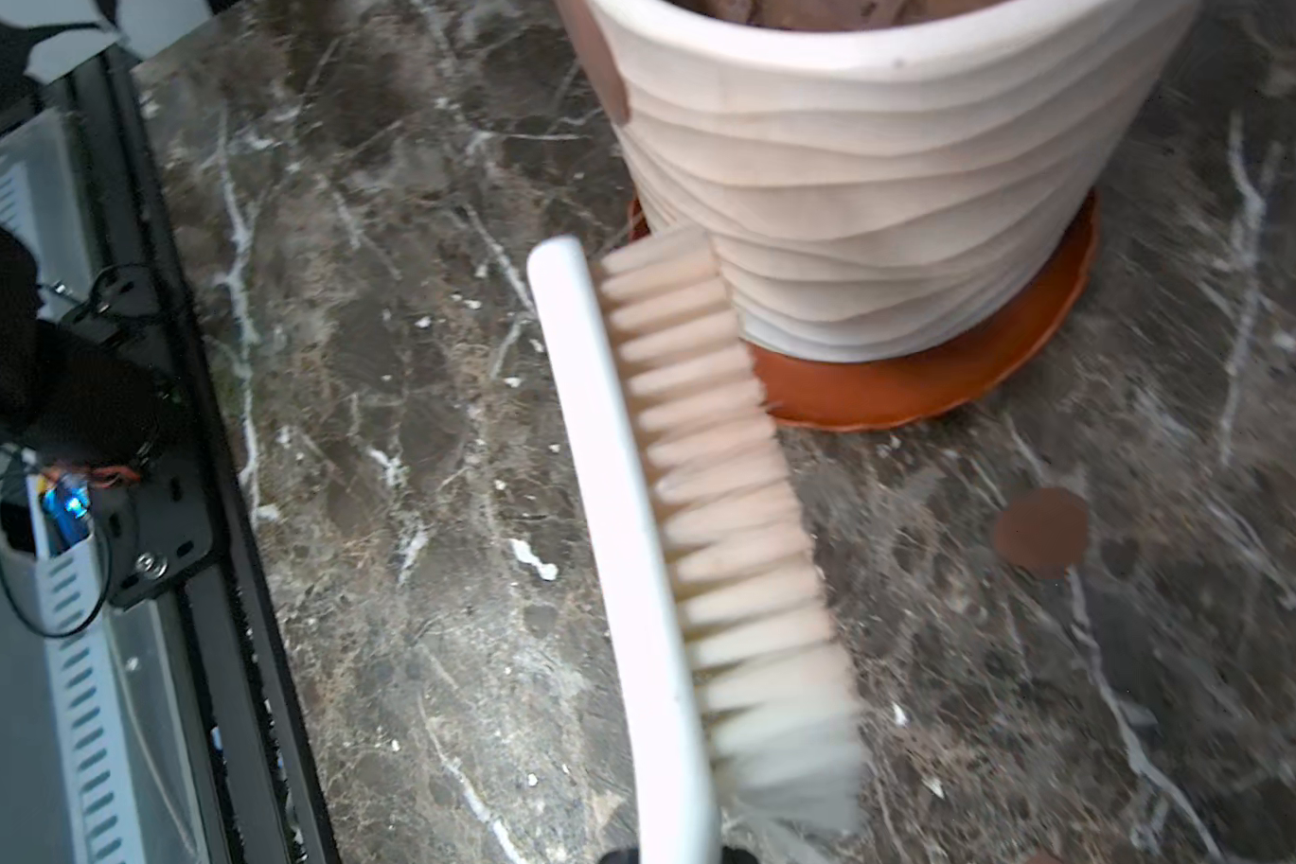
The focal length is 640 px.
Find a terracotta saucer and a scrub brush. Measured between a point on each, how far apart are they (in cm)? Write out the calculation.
Terracotta saucer: pixel (896, 391), depth ≈ 27.8 cm
Scrub brush: pixel (737, 678), depth ≈ 8.6 cm
Difference across the image ≈ 11.4 cm
Depth difference = 27.8 − 8.6 = 19.2 cm
Distance = √(difference across the image² + depth difference²) = √(11.4² + 19.2²) = 22.3 cm
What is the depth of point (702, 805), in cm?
7.7
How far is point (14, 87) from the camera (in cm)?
47.9
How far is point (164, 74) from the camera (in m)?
0.462
